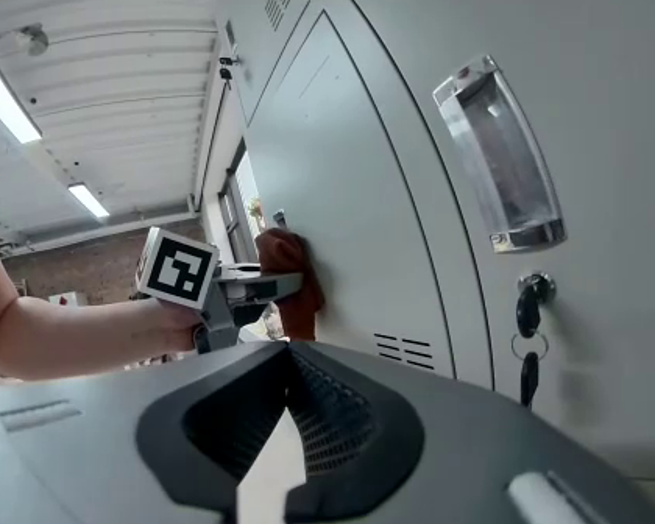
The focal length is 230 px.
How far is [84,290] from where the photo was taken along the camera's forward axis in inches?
133.53

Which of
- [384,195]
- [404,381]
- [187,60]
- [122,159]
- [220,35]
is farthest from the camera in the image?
[122,159]

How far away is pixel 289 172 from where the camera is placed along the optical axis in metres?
0.288

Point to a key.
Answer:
(529, 357)

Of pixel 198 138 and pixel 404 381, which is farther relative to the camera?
pixel 198 138

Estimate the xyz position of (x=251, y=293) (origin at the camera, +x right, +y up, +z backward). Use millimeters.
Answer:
(-82, -37, -251)

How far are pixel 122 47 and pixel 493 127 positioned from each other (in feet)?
7.580

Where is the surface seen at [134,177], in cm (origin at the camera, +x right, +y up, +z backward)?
(-296.5, 125.5, -273.6)

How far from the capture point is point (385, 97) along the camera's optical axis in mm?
147

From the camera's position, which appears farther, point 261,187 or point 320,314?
point 261,187

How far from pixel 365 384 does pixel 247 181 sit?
10.825ft

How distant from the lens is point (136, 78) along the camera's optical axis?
48.66 inches

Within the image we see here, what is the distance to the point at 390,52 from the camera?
12.9 centimetres

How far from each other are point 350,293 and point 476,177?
16.5 cm

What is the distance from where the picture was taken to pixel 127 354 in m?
0.195

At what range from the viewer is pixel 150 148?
2.281 metres

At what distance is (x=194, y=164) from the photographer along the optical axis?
3130mm

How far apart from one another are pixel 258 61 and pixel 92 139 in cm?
299.4
